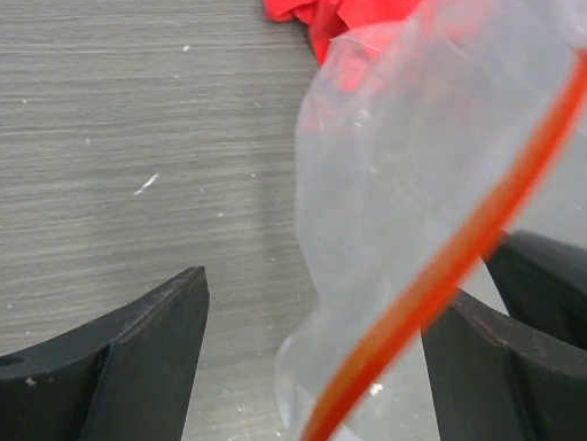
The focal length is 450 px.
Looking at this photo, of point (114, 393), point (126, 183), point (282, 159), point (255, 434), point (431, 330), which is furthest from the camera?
point (282, 159)

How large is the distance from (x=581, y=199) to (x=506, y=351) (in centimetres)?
41.9

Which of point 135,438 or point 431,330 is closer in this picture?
point 135,438

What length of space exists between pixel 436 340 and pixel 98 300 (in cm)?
27.7

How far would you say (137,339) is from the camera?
93 mm

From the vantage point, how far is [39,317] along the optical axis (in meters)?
0.323

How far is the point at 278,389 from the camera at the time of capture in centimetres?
33.4

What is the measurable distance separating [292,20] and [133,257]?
24.9 centimetres

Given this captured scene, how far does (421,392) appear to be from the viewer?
0.354 meters

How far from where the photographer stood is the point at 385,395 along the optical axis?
0.349m

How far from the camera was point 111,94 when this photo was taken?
0.367 meters

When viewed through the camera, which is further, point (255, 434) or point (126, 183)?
point (126, 183)

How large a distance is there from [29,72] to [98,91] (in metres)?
0.052

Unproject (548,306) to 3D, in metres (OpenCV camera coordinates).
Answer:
(0.074, 0.025, 0.124)

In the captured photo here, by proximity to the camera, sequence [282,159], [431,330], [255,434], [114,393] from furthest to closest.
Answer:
[282,159]
[255,434]
[431,330]
[114,393]

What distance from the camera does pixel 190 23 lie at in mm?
392

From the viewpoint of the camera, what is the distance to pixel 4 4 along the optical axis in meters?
0.369

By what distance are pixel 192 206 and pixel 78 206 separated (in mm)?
83

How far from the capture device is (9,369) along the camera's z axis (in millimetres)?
69

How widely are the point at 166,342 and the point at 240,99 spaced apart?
30.4 cm

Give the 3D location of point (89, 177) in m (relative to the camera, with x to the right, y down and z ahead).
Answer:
(-0.155, -0.033, 0.350)

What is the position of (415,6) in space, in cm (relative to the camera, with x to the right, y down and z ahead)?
(9.8, -17.1, 35.5)

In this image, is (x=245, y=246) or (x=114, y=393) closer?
(x=114, y=393)
